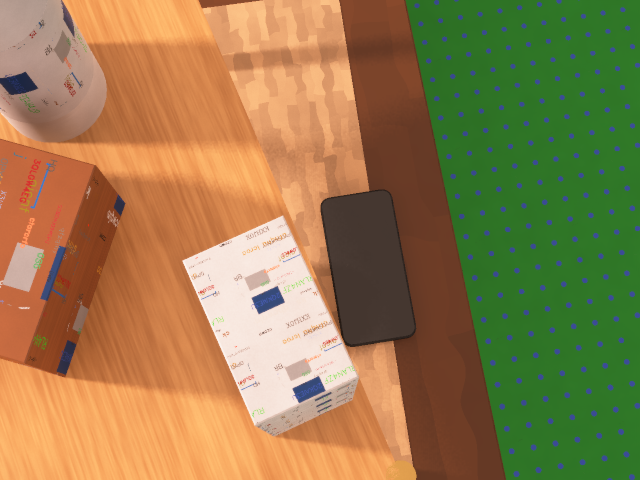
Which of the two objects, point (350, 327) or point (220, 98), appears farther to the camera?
point (350, 327)

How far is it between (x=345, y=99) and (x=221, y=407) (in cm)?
48.3

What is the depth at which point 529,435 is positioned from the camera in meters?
1.64

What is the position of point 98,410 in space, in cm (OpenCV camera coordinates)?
(-14.8, 11.4, 65.3)

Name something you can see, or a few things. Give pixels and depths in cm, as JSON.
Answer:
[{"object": "box", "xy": [273, 327], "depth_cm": 49.6}]

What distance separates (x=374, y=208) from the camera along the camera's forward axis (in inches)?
39.75

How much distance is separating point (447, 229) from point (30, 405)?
0.50 meters

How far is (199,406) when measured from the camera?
65.3cm

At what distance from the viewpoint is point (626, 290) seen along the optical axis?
169.6 centimetres

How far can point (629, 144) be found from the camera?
1757 millimetres

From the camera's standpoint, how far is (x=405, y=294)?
3.243 ft

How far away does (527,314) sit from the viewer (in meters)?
1.69

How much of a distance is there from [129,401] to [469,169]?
118.9cm

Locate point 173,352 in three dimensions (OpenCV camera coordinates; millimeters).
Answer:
(-99, 76, 661)

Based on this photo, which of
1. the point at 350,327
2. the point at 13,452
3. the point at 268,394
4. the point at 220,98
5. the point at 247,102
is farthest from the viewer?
the point at 247,102

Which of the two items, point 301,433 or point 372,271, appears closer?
point 301,433

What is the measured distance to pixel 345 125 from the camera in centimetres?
103.9

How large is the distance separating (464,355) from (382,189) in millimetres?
190
